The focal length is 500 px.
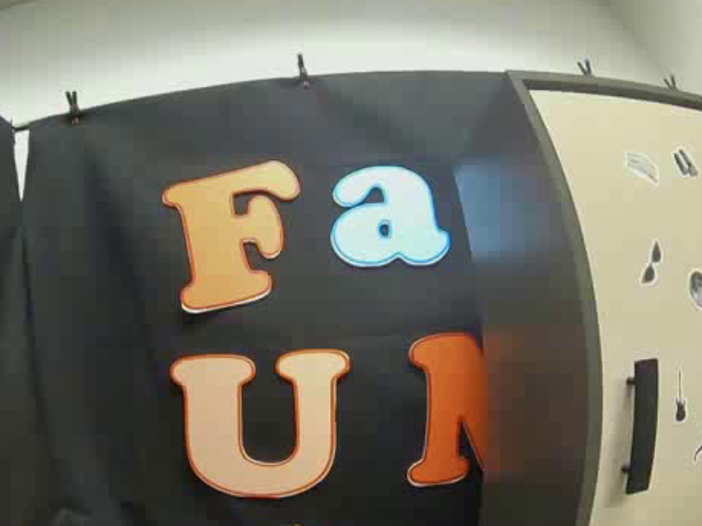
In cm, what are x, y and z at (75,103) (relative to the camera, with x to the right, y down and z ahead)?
(-68.2, -51.3, 109.3)

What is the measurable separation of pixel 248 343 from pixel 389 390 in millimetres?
297

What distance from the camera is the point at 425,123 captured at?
3.656 feet

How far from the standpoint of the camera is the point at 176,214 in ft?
3.290

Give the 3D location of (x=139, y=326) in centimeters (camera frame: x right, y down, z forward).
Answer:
(-43.4, 14.9, 93.5)

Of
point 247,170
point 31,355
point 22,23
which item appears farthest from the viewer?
point 22,23

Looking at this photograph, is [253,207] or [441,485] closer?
[441,485]

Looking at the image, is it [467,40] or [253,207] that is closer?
[253,207]

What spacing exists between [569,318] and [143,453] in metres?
0.850

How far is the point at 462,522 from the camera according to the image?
84.9cm

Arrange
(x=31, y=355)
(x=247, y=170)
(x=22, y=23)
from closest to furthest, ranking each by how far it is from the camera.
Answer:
(x=31, y=355) → (x=247, y=170) → (x=22, y=23)

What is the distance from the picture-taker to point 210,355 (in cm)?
92.0

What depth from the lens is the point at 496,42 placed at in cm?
182.4

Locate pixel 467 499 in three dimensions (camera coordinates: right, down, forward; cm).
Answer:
(27.4, 50.0, 86.2)

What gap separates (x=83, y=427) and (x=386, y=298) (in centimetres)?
69.1

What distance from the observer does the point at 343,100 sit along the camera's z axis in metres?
1.128

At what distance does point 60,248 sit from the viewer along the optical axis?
3.065 feet

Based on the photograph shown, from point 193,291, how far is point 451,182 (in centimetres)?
61.9

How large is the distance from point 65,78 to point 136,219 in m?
1.097

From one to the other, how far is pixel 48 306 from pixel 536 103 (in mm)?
990

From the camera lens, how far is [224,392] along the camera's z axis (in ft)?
2.948

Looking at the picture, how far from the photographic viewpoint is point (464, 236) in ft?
3.349

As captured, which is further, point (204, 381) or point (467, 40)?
point (467, 40)
